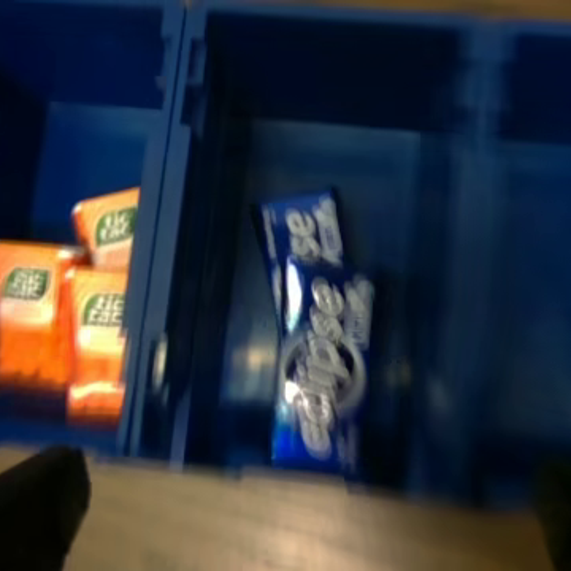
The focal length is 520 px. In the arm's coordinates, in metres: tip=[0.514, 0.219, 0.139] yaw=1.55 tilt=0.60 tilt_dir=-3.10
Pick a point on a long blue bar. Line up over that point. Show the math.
Long blue bar: pixel (322, 335)
Spot straight below the gripper: (329, 399)
Offset right in the image ≈ -0.002 m
Offset up in the image ≈ 0.024 m
Image right, in the arm's axes = (cos(yaw), sin(yaw)) = (cos(1.55), sin(1.55)) = (0.021, 1.000)
Image up, in the arm's axes = (-sin(yaw), cos(yaw)) = (-1.000, 0.021)
Move = offset right × image right + offset up × image up = -0.002 × (0.021, 1.000) + 0.024 × (-1.000, 0.021) = (-0.024, -0.001) m
New position = tip + move = (0.514, 0.219) + (-0.024, -0.001) = (0.490, 0.218) m
Distance to move = √((-0.024)² + (-0.001)²) = 0.024 m
Lined up already (within 0.02 m)? 0.024 ≥ 0.02, so no
